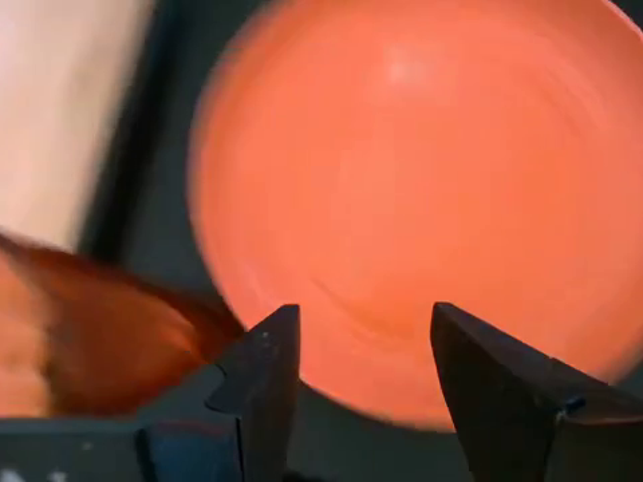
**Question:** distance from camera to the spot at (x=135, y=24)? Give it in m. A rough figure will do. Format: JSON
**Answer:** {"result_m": 0.30}

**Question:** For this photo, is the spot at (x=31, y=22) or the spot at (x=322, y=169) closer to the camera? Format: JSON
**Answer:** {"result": "spot at (x=322, y=169)"}

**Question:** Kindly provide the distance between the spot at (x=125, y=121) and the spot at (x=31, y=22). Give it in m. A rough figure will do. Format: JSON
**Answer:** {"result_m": 0.11}

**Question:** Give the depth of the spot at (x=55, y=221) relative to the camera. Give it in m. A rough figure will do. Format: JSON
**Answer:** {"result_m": 0.29}

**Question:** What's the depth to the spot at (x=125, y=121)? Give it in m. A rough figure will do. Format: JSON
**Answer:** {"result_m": 0.29}

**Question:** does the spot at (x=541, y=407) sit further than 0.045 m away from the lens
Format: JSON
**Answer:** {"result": true}

